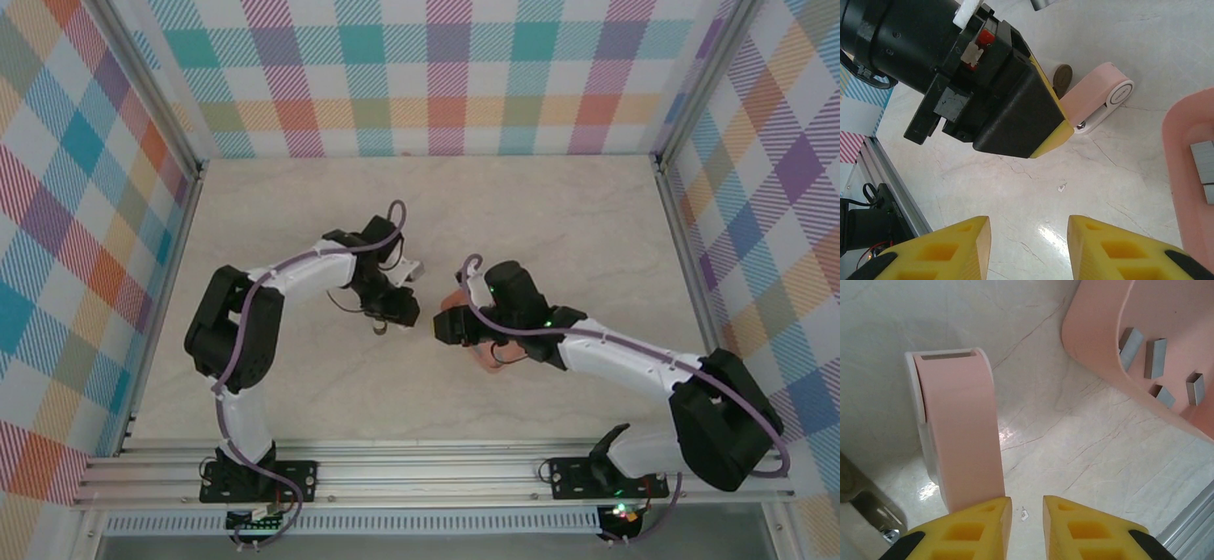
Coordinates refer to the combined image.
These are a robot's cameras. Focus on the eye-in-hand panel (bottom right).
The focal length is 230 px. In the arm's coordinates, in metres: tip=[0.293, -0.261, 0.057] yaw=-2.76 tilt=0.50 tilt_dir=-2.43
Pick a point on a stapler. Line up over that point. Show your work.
Stapler: at (960, 437)
Spot straight below the gripper: (991, 465)
Gap right in the image ≈ -0.023 m
Gap up in the image ≈ 0.034 m
Image right, in the arm's axes = (cos(yaw), sin(yaw)) = (cos(-2.76), sin(-2.76)) = (-0.928, -0.372)
Image up, in the arm's axes = (-sin(yaw), cos(yaw)) = (0.372, -0.928)
Move = gap right · image right + gap up · image up = -0.023 · (-0.928, -0.372) + 0.034 · (0.372, -0.928) = (0.034, -0.023) m
New position = tip + move = (0.293, -0.261) + (0.034, -0.023) = (0.327, -0.284) m
Length of the move = √(0.034² + (-0.023)²) = 0.041 m
Lined up before moving (within 0.02 m)? 0.041 ≥ 0.02, so no
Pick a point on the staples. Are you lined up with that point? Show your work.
Staples: at (1157, 358)
Spot straight below the gripper: (991, 465)
Gap right in the image ≈ 0.116 m
Gap up in the image ≈ 0.056 m
Image right, in the arm's axes = (cos(yaw), sin(yaw)) = (cos(-2.76), sin(-2.76)) = (-0.928, -0.372)
Image up, in the arm's axes = (-sin(yaw), cos(yaw)) = (0.372, -0.928)
Move = gap right · image right + gap up · image up = 0.116 · (-0.928, -0.372) + 0.056 · (0.372, -0.928) = (-0.087, -0.095) m
New position = tip + move = (0.293, -0.261) + (-0.087, -0.095) = (0.206, -0.356) m
Length of the move = √((-0.087)² + (-0.095)²) = 0.129 m
Lined up (within 0.02 m)? 0.129 ≥ 0.02, so no
